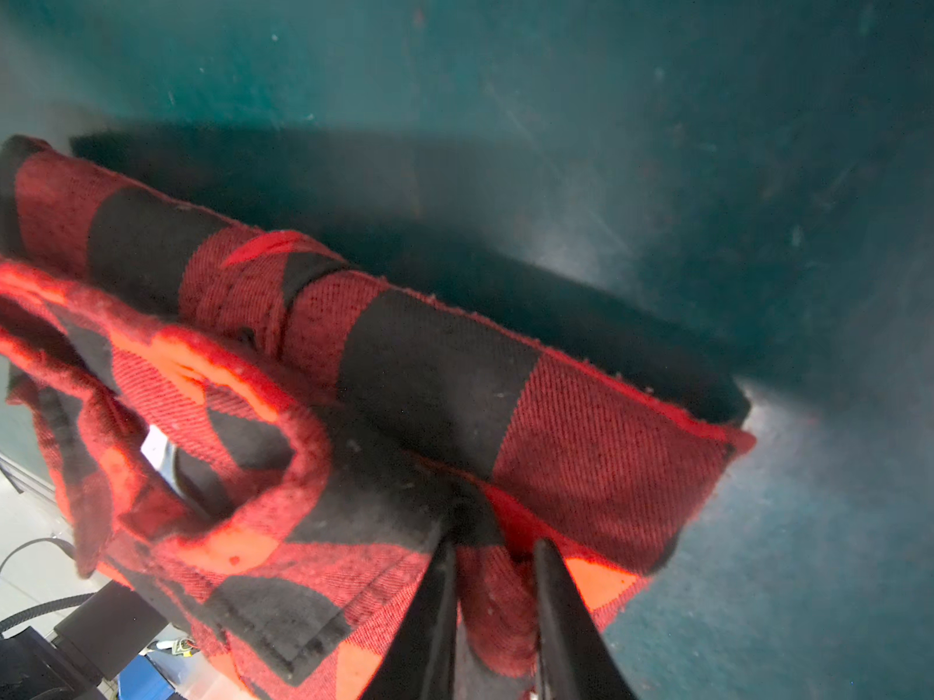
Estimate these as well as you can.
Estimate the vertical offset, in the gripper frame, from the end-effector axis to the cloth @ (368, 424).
up: 3.2 cm
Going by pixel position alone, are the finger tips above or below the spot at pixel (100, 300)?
below
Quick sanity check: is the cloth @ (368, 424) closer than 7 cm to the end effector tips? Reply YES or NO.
YES
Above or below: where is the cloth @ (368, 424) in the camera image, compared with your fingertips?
above
